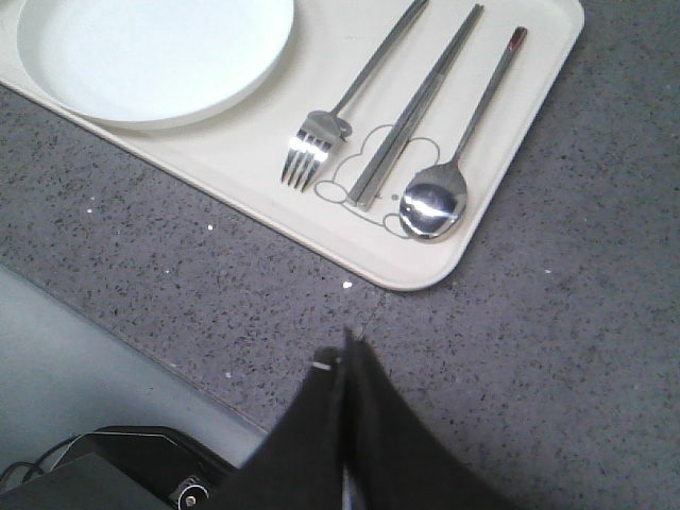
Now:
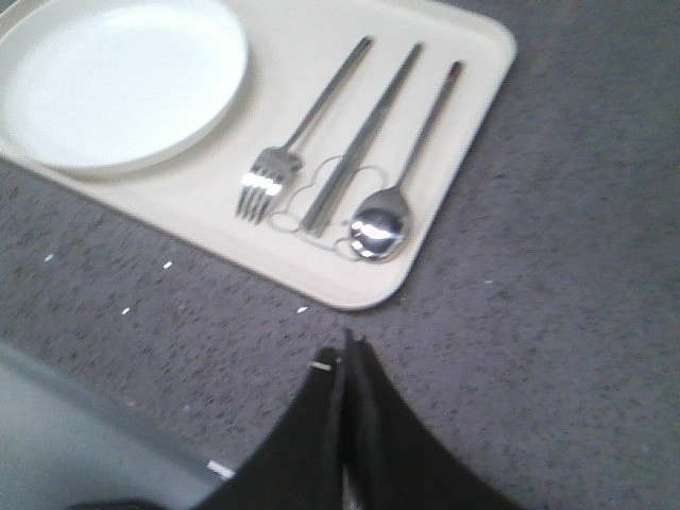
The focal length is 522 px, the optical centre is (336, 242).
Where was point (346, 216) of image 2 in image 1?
[397, 189]
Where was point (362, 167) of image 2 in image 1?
[415, 138]
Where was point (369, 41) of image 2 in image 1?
[424, 1]
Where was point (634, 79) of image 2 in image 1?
out of view
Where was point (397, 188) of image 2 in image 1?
[452, 164]
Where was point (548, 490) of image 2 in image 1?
[600, 495]
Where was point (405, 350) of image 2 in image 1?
[454, 337]
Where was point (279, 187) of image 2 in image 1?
[326, 155]
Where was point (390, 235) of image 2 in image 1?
[443, 213]
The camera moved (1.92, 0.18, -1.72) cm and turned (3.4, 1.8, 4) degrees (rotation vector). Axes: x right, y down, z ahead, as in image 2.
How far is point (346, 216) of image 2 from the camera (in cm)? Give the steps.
Same point in image 1: (397, 189)
Lens distortion: small
With the camera's turn undone = (397, 189) rotated by (-3.4, -1.8, -4) degrees = (377, 217)
Parallax in x = 377 − 346 = 31 px
Pixels from centre = 377 − 336 = 41 px
Depth = (focal length × move right − pixels from centre × move ahead) / parallax = (522 × 1.92 − 41 × (-1.72)) / 31 = (1002.24 − (-70.52)) / 31 = 1072.76 / 31 = 34.6 cm
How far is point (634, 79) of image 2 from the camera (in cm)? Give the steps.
Same point in image 1: out of view, so can't triangulate
Estimated depth ≈ 40.6 cm
